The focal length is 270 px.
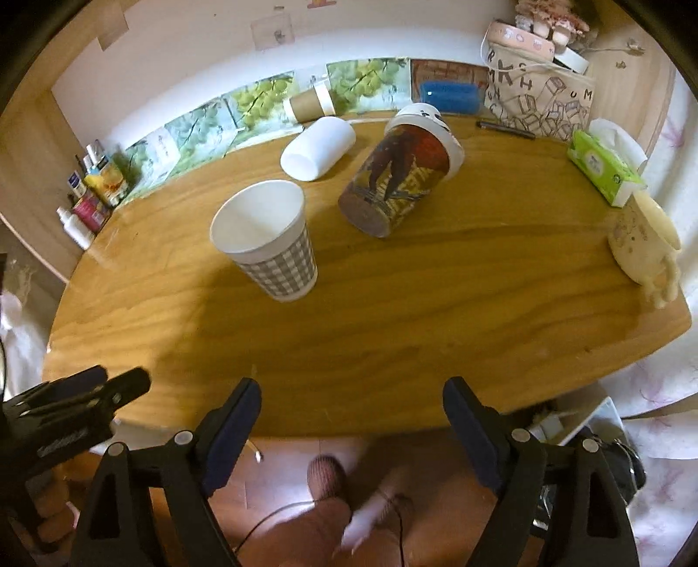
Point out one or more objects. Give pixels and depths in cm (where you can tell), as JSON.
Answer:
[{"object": "printed cup", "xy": [400, 179], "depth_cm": 20.4}, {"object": "wooden table", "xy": [393, 313], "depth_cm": 21.2}, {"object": "white cup", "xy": [319, 148], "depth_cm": 26.9}, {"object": "brown cup", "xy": [309, 104], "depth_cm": 36.1}, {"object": "grey-checked paper cup", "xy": [269, 244], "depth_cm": 15.6}, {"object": "tissue box", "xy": [606, 169]}]

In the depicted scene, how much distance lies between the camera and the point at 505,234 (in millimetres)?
236

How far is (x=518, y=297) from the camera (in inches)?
8.03

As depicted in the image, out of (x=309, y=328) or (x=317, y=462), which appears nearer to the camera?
(x=309, y=328)

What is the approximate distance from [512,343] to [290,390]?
177 mm

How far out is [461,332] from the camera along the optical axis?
197 millimetres

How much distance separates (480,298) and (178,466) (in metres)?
0.225

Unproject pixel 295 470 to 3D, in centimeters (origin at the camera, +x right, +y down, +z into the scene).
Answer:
(-19.8, 55.2, 78.4)

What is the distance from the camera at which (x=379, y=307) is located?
21.6 centimetres

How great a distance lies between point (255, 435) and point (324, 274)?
5.81 inches

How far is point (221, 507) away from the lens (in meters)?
0.735

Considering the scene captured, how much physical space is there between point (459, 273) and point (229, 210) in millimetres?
195

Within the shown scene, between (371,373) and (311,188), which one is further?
(311,188)

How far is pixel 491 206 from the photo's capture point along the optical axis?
0.256 metres

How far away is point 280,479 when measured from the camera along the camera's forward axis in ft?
2.539

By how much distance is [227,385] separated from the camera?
0.657 ft

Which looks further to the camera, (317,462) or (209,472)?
(317,462)

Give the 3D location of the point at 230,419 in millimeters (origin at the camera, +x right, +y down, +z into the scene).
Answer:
(-42, 38, 80)
